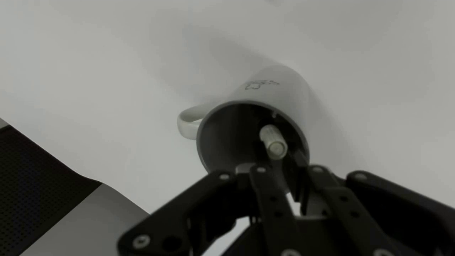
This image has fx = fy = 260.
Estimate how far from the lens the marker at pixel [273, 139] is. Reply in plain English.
The z-distance from the camera to the marker at pixel [273, 139] is 16.5 centimeters.
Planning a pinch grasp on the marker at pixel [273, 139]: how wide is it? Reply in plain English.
The marker at pixel [273, 139] has a width of 1.4 centimeters.
